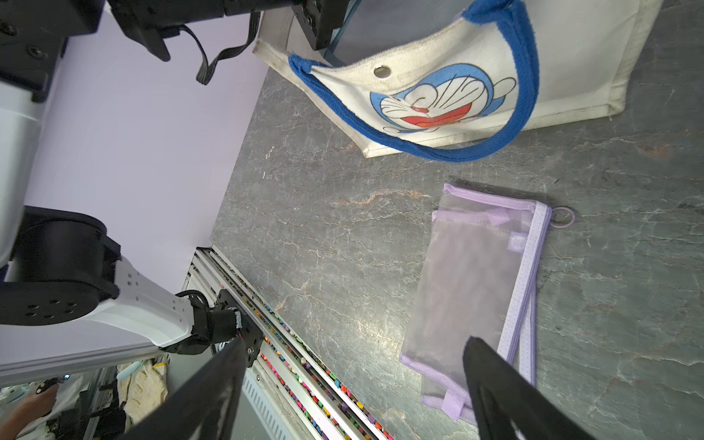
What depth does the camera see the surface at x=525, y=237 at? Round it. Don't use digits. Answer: twenty-eight centimetres
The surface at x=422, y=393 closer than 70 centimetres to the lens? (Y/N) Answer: Y
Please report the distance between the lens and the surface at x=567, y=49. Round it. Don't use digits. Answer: nineteen centimetres
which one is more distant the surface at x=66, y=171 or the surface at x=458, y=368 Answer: the surface at x=66, y=171
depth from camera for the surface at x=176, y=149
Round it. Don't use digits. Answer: sixty-three centimetres
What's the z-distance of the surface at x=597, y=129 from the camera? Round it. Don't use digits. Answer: twenty-six centimetres
